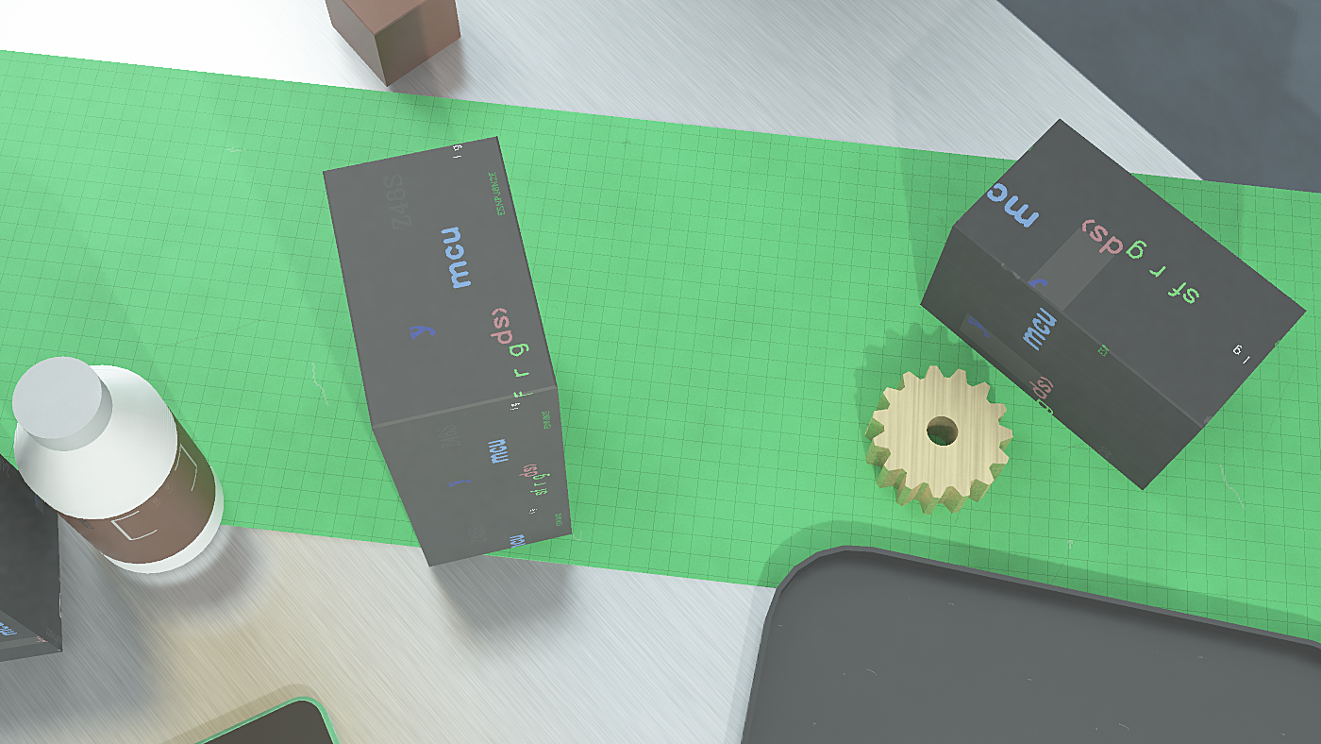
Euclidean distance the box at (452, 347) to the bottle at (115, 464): 142 mm.
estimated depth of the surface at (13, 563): 609 mm.
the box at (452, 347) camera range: 523 mm.
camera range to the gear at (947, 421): 676 mm.
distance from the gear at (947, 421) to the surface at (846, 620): 93 mm.
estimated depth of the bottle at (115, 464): 576 mm.
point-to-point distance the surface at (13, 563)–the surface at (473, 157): 236 mm.
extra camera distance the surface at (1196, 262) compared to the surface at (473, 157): 91 mm.
